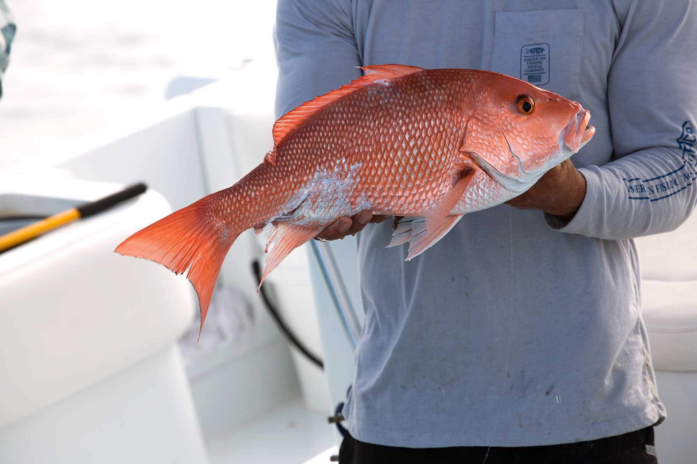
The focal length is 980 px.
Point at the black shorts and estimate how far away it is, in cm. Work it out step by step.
Location: (522, 454)
Opposite edges: (338, 454), (653, 451)
Size in pixels = √((653 − 338)² + (454 − 451)²) = 315 px
Actual size ≈ 43.0 cm
Depth = focal length × actual size / size in pixels = 980 × 43.0 / 315 = 133.8 cm
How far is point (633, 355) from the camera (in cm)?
136.2
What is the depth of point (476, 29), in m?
1.354
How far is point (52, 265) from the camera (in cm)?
164.1
